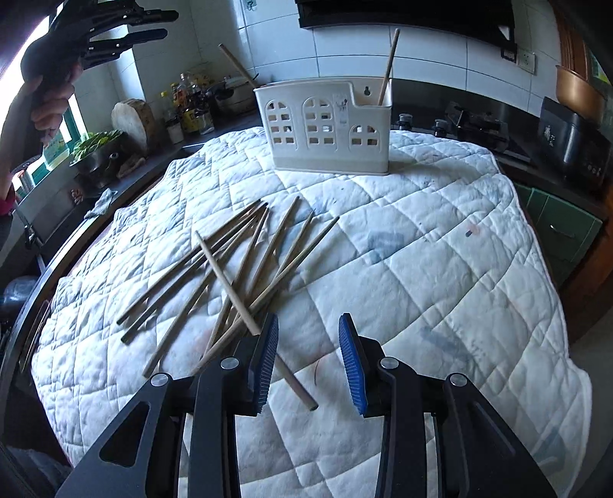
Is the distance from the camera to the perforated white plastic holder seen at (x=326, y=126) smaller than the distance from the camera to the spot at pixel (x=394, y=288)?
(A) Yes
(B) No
B

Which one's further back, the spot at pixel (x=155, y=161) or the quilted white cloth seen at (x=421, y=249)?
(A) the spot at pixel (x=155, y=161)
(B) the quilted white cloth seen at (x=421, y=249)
A

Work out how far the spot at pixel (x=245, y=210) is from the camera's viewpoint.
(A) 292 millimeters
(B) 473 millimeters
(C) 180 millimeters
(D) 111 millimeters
A

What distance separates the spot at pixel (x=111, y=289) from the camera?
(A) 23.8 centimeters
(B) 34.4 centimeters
A

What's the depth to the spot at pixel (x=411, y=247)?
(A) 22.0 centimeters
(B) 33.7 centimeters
A

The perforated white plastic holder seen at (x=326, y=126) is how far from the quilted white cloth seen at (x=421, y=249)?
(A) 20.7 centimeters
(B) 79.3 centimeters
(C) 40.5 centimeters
A

